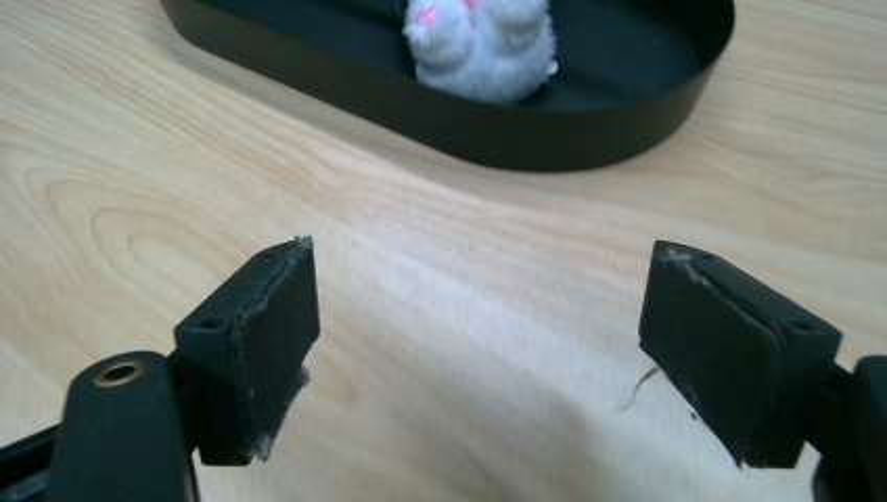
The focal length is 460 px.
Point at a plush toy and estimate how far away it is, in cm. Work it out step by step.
Pixel: (482, 40)
Opposite edges: (411, 51), (553, 51)
Size in the image = 553 - 411 = 142 px
Physical size ~ 5.7 cm
Distance from the camera = focal length * physical size / size in the image = 460 * 5.7 / 142 = 18.5 cm
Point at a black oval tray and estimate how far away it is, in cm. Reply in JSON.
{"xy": [639, 47], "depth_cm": 21.4}
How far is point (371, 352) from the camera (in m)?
0.136
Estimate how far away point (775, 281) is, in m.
0.145
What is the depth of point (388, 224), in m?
0.163
